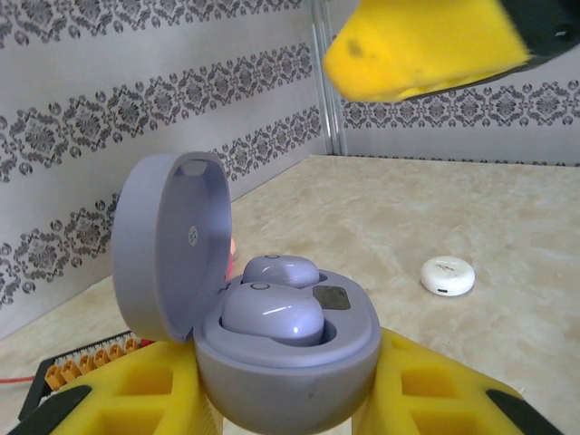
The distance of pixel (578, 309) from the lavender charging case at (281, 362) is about 35 cm.
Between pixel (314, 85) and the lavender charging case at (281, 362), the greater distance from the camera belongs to pixel (314, 85).
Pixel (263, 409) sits 6 cm from the camera.
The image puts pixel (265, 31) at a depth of 67 cm.
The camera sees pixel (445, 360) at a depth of 7 cm.
